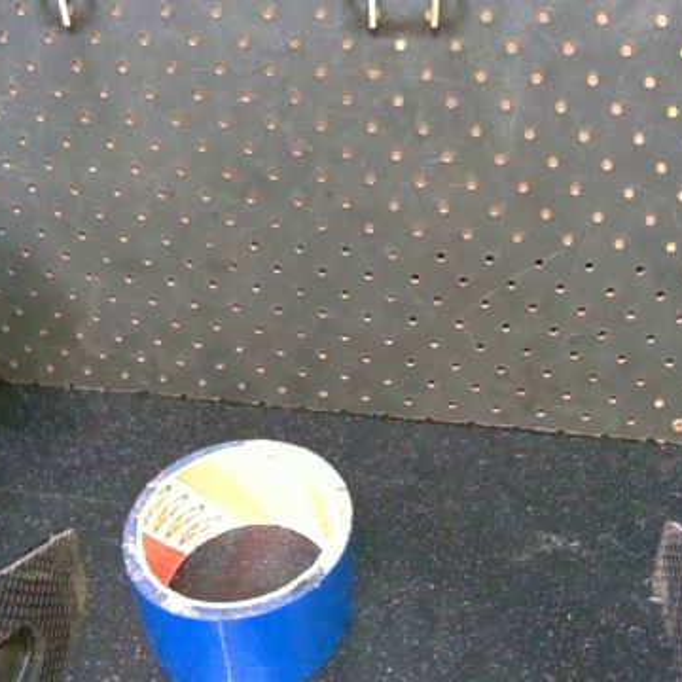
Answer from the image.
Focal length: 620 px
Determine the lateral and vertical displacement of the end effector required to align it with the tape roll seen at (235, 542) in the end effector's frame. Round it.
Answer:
Go 7 cm left and 15 cm down.
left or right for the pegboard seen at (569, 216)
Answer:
Right!
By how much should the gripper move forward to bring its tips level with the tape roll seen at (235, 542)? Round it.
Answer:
I'd say 14 cm.
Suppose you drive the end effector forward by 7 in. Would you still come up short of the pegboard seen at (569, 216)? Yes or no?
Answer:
Yes
